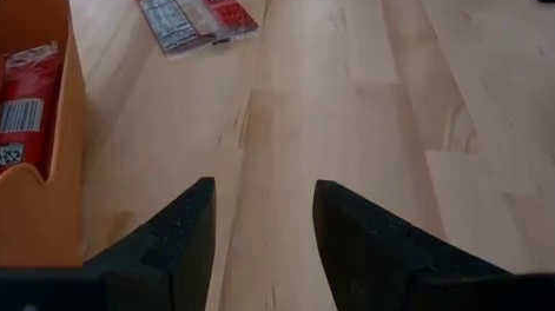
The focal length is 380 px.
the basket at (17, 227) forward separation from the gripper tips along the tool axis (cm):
5
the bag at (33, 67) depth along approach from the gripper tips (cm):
19
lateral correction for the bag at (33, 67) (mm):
left: 165
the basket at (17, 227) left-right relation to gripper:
left
